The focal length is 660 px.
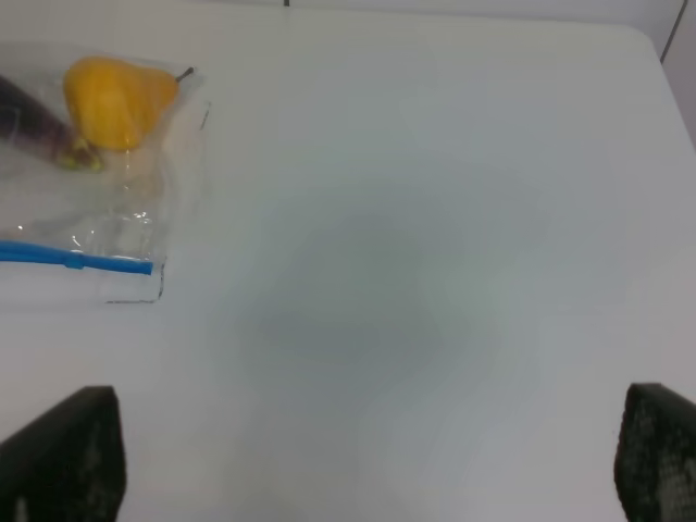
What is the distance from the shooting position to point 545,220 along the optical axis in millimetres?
525

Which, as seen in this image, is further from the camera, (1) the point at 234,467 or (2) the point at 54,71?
(2) the point at 54,71

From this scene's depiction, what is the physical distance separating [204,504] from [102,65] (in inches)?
13.58

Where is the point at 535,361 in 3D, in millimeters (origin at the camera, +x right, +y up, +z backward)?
(123, -66, -440)

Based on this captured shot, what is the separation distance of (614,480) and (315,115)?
525mm

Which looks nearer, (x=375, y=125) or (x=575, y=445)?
(x=575, y=445)

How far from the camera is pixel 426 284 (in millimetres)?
481

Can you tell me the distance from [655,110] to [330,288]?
368 mm

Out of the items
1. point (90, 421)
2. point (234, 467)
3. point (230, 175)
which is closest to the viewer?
point (90, 421)

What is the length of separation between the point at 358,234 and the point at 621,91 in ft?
1.040

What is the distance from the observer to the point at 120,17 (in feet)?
2.312

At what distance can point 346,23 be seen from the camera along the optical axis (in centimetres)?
70.9

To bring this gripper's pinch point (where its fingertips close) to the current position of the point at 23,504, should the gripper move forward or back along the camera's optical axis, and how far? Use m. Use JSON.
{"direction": "back", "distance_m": 0.037}

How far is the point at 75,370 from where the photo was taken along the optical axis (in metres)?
0.429

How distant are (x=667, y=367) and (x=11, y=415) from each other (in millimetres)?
417

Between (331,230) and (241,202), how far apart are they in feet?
0.252

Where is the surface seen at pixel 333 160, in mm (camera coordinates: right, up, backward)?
(-15, 87, -567)

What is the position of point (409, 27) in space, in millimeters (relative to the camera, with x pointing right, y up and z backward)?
(63, 249, -707)

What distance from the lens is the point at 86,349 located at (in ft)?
1.441

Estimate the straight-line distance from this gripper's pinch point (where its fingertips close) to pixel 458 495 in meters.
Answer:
0.287

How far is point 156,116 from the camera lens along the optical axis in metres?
0.588

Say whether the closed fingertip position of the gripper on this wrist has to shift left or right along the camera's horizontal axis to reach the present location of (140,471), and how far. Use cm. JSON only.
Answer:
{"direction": "left", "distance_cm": 12.4}

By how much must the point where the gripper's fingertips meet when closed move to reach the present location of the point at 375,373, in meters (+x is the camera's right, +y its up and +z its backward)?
(0.014, -0.043, -0.311)

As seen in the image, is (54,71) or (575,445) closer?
(575,445)

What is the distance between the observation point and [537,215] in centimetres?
52.9

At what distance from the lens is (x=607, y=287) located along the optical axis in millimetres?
483

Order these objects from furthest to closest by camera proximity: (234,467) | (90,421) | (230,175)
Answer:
1. (230,175)
2. (234,467)
3. (90,421)
